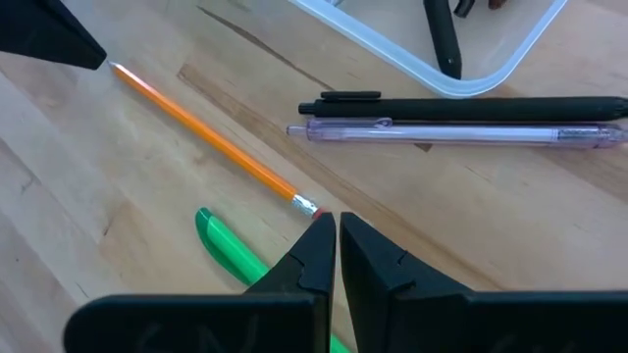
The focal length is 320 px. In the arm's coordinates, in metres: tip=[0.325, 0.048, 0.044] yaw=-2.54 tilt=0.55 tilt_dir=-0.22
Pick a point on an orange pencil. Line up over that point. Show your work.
Orange pencil: pixel (253, 167)
Spot straight below the gripper: (375, 217)
Gap right in the picture ≈ -0.066 m
Gap up in the picture ≈ 0.026 m
Picture right, in the arm's axes = (cos(yaw), sin(yaw)) = (cos(-2.54), sin(-2.54)) = (-0.824, -0.566)
Picture up, in the arm's axes = (-sin(yaw), cos(yaw)) = (0.566, -0.824)
Move = gap right * picture right + gap up * picture up = -0.066 * (-0.824, -0.566) + 0.026 * (0.566, -0.824) = (0.069, 0.016) m
Goal = tip + move = (0.325, 0.048) + (0.069, 0.016) = (0.394, 0.064) m
Distance to move = sqrt(0.069^2 + 0.016^2) = 0.071 m
Lined up already (within 0.02 m)? 0.071 >= 0.02, so no
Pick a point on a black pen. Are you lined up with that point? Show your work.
Black pen: pixel (340, 104)
Spot straight below the gripper: (375, 217)
Gap right in the picture ≈ -0.014 m
Gap up in the picture ≈ 0.056 m
Picture right, in the arm's axes = (cos(yaw), sin(yaw)) = (cos(-2.54), sin(-2.54)) = (-0.824, -0.566)
Picture up, in the arm's axes = (-sin(yaw), cos(yaw)) = (0.566, -0.824)
Move = gap right * picture right + gap up * picture up = -0.014 * (-0.824, -0.566) + 0.056 * (0.566, -0.824) = (0.043, -0.038) m
Goal = tip + move = (0.325, 0.048) + (0.043, -0.038) = (0.368, 0.010) m
Distance to move = sqrt(0.043^2 + (-0.038)^2) = 0.057 m
Lined up (within 0.02 m)? 0.057 >= 0.02, so no
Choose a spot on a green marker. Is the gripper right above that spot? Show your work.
Green marker: pixel (226, 246)
Spot straight below the gripper: (375, 217)
Gap right in the picture ≈ -0.080 m
Gap up in the picture ≈ -0.018 m
Picture right, in the arm's axes = (cos(yaw), sin(yaw)) = (cos(-2.54), sin(-2.54)) = (-0.824, -0.566)
Picture up, in the arm's axes = (-sin(yaw), cos(yaw)) = (0.566, -0.824)
Move = gap right * picture right + gap up * picture up = -0.080 * (-0.824, -0.566) + (-0.018) * (0.566, -0.824) = (0.056, 0.060) m
Goal = tip + move = (0.325, 0.048) + (0.056, 0.060) = (0.381, 0.108) m
Distance to move = sqrt(0.056^2 + 0.060^2) = 0.082 m
Lined up (within 0.02 m)? 0.082 >= 0.02, so no
